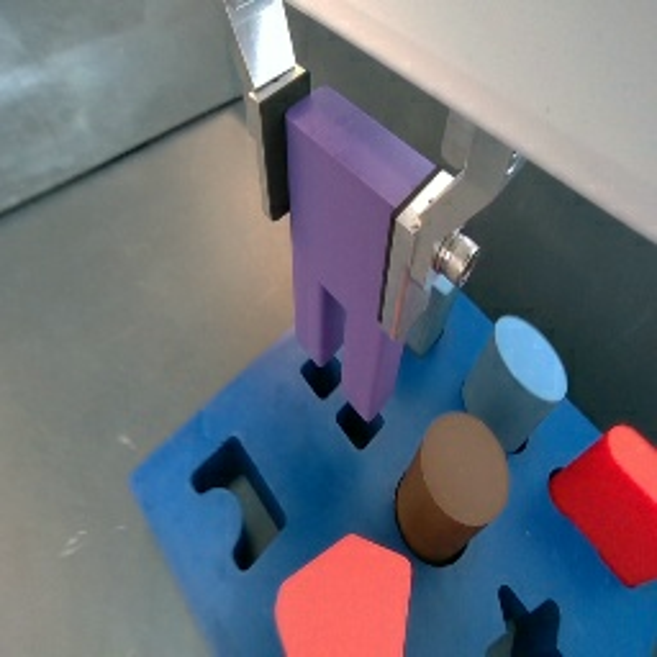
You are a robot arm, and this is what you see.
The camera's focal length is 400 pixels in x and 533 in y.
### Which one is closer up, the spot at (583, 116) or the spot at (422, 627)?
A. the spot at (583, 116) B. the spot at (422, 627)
A

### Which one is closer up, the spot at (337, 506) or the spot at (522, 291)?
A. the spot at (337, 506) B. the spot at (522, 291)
A

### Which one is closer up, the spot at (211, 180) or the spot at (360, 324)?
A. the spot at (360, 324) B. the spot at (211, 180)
A

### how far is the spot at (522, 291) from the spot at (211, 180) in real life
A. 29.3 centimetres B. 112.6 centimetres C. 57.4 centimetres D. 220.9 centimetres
A

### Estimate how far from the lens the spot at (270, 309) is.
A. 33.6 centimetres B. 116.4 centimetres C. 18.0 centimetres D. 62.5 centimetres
A

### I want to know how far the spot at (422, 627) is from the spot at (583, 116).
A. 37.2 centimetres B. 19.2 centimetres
B

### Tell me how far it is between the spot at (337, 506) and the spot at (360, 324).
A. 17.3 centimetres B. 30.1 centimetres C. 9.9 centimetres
C

